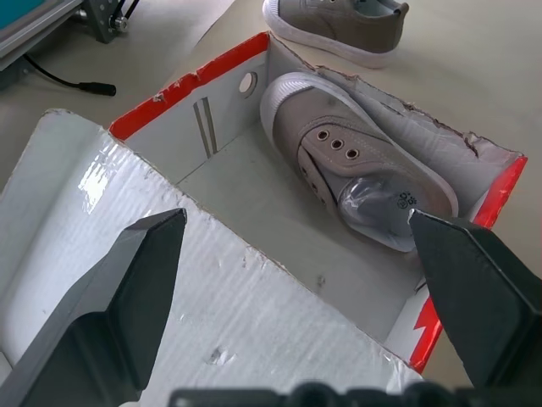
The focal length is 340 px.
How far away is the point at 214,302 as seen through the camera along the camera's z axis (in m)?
0.141

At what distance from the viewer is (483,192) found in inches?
8.02

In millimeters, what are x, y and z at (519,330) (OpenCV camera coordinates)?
(47, 24, 62)

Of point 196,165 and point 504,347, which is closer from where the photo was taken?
point 504,347

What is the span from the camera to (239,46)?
0.775ft

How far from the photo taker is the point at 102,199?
0.168m

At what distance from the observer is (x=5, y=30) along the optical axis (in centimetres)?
28.0

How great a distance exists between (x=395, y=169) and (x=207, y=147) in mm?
151

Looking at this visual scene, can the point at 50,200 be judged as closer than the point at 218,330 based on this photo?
No

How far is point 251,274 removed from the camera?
0.137m

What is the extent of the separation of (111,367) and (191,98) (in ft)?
0.633

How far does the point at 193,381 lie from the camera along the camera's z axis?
14.0cm

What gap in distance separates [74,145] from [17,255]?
71mm

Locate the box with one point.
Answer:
(284,229)

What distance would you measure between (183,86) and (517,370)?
0.215 m

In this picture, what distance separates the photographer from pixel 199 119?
0.806 ft

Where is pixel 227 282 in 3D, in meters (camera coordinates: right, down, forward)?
(-0.019, 0.033, 0.140)

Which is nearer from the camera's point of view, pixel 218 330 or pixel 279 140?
pixel 218 330
